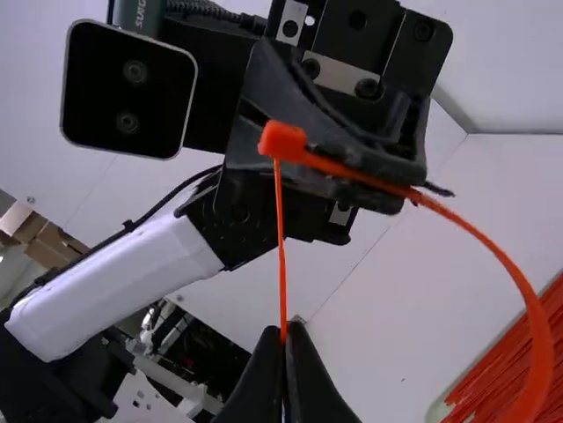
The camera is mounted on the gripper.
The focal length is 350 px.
The real-world distance between the spot at (75,196) and the spot at (11,148) is approximately fifteen centimetres.
Looking through the camera, the spot at (454,123) is about eighty-two centimetres away.
Looking through the camera, the spot at (317,70) is about twelve centimetres away.
Comparing the spot at (303,171) and the spot at (75,196), the more distant object is the spot at (75,196).
Of the spot at (487,94) and the spot at (352,117), the one with the larger depth is the spot at (487,94).
Straight-line distance, the spot at (303,171) to the spot at (454,123): eighty-eight centimetres.
The camera's distance to the spot at (11,148) comes out to seventy-one centimetres.
